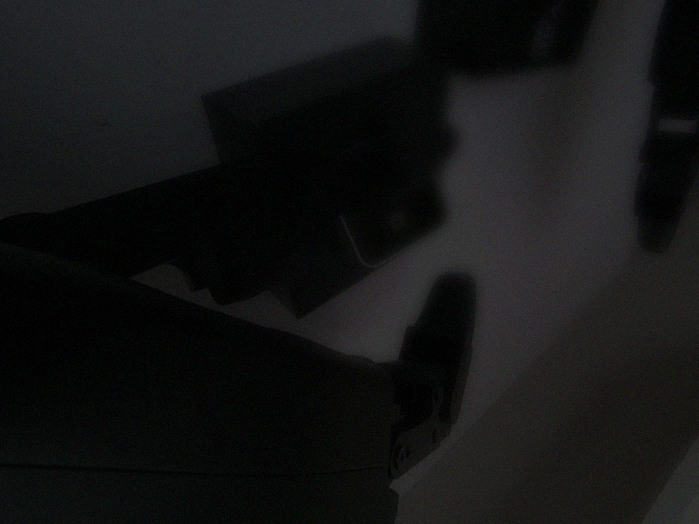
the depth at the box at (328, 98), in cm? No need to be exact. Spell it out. fourteen centimetres
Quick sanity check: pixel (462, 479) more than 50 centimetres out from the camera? yes
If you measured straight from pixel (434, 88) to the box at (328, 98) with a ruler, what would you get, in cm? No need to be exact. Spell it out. five centimetres
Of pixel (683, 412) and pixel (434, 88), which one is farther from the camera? pixel (683, 412)
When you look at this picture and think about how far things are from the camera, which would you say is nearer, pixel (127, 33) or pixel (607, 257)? pixel (127, 33)
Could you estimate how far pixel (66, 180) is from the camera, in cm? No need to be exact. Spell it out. thirteen centimetres
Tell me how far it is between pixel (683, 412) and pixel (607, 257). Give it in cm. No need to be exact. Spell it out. thirty-six centimetres
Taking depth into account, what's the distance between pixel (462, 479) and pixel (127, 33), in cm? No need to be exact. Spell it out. seventy-nine centimetres
